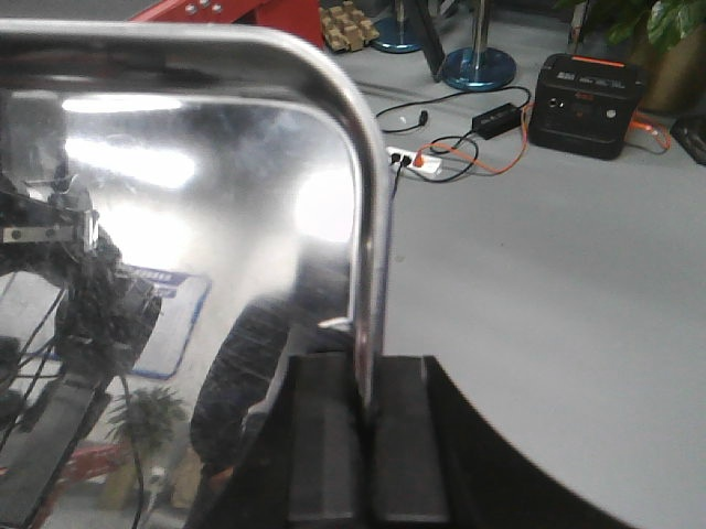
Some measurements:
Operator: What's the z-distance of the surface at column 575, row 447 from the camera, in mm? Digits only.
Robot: 1160
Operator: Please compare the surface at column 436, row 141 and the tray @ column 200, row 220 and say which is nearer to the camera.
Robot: tray @ column 200, row 220
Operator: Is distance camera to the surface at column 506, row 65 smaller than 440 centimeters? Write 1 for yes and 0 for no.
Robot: 1
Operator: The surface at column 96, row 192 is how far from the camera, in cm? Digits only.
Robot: 19.9
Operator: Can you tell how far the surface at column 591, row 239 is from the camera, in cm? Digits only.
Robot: 153.8
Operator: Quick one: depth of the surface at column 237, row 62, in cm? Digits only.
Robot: 16.9
